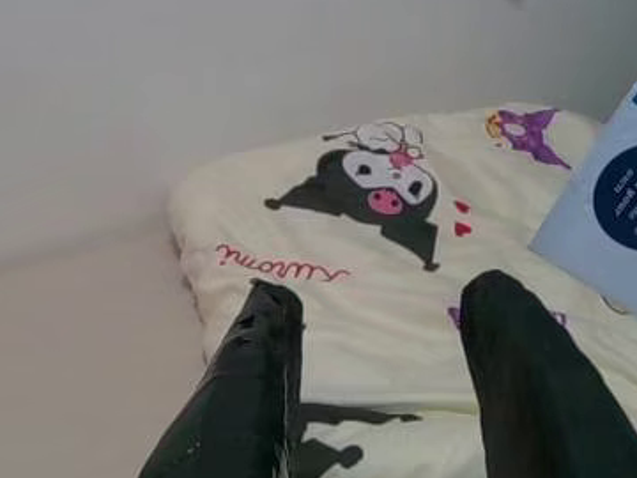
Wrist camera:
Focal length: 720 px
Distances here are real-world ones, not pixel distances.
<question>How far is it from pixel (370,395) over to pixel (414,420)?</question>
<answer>It comes to 2.2 inches.</answer>
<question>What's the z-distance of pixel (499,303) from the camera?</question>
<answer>Somewhere near 3.8 inches.</answer>
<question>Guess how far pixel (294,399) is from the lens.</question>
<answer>Roughly 3.6 inches from the viewpoint.</answer>
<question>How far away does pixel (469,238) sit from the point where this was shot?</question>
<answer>Pixel (469,238) sits about 32.6 inches away.</answer>
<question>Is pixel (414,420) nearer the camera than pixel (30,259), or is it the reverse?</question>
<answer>Pixel (414,420) is closer to the camera.</answer>
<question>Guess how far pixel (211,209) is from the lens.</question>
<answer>It's 33.0 inches away.</answer>
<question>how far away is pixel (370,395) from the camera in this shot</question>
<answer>The depth is 23.9 inches.</answer>
